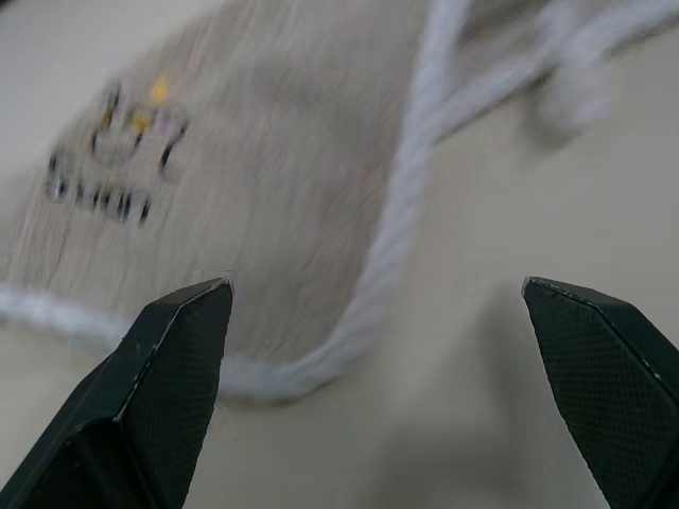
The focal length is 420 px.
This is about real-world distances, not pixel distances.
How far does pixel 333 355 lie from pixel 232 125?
0.268ft

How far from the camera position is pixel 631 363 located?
0.209 feet

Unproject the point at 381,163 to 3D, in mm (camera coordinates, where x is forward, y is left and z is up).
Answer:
(123, -13, 28)

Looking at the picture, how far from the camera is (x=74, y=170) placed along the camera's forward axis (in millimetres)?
143

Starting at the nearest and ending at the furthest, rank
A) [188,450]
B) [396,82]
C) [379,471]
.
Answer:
[188,450] < [379,471] < [396,82]

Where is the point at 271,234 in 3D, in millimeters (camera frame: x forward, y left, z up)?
(125, 20, 7)

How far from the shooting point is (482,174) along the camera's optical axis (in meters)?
0.12

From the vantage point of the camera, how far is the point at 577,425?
0.258 ft

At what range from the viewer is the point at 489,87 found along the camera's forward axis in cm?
13.0

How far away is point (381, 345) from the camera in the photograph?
109mm

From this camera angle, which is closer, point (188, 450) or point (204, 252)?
point (188, 450)

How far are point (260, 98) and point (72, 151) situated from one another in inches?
2.69

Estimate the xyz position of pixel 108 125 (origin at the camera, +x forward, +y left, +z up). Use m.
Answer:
(0.142, 0.079, 0.046)

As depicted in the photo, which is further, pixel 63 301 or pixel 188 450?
pixel 63 301

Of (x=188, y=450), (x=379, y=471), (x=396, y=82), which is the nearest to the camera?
(x=188, y=450)

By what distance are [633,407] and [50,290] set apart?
0.16 m

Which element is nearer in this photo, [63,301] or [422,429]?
[422,429]

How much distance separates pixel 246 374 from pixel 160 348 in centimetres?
5.0

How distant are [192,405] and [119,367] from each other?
18 millimetres

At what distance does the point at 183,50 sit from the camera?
152mm

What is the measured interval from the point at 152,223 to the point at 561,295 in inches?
4.65

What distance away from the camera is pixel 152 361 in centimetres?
6.3

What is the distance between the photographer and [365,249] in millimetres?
118
